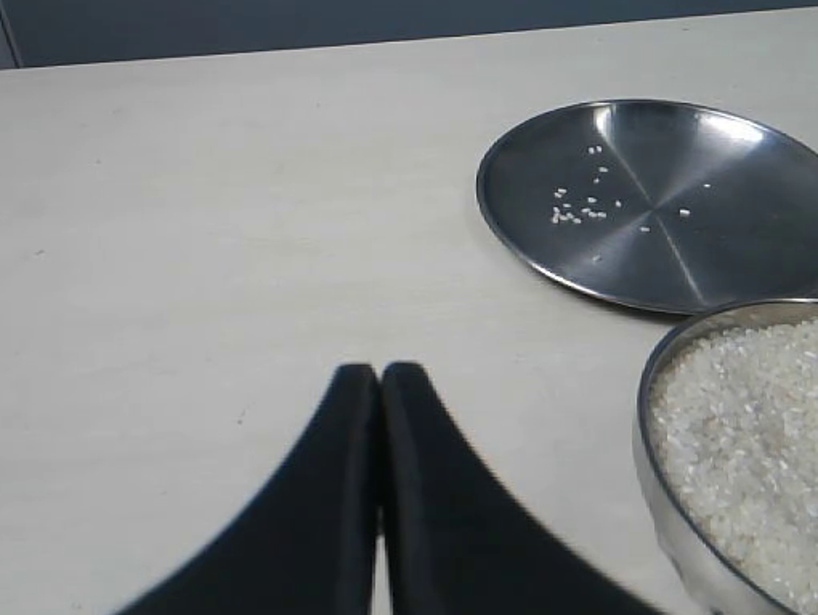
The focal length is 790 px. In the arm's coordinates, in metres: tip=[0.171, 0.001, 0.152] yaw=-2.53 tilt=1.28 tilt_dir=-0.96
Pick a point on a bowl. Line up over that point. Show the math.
Bowl: pixel (656, 480)
Going straight down, the gripper lands: below the picture
Offset right in the picture ≈ 0.082 m
Offset up in the picture ≈ 0.065 m
Picture right, in the arm's axes = (cos(yaw), sin(yaw)) = (cos(-2.53), sin(-2.53)) = (-0.819, -0.574)
Picture up, in the arm's axes = (-sin(yaw), cos(yaw)) = (0.574, -0.819)
Move = offset right × picture right + offset up × picture up = 0.082 × (-0.819, -0.574) + 0.065 × (0.574, -0.819) = (-0.030, -0.100) m
New position = tip + move = (0.171, 0.001) + (-0.030, -0.100) = (0.141, -0.099) m
Distance to move = √((-0.030)² + (-0.100)²) = 0.104 m
Lined up to begin with (within 0.02 m)? 0.104 ≥ 0.02, so no
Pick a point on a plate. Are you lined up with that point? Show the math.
Plate: pixel (669, 201)
Going straight down, the gripper lands: below the picture
Offset right in the picture ≈ 0.169 m
Offset up in the picture ≈ 0.291 m
Picture right, in the arm's axes = (cos(yaw), sin(yaw)) = (cos(-2.53), sin(-2.53)) = (-0.819, -0.574)
Picture up, in the arm's axes = (-sin(yaw), cos(yaw)) = (0.574, -0.819)
Move = offset right × picture right + offset up × picture up = 0.169 × (-0.819, -0.574) + 0.291 × (0.574, -0.819) = (0.029, -0.335) m
New position = tip + move = (0.171, 0.001) + (0.029, -0.335) = (0.200, -0.334) m
Distance to move = √(0.029² + (-0.335)²) = 0.336 m
Lined up (within 0.02 m)? 0.336 ≥ 0.02, so no
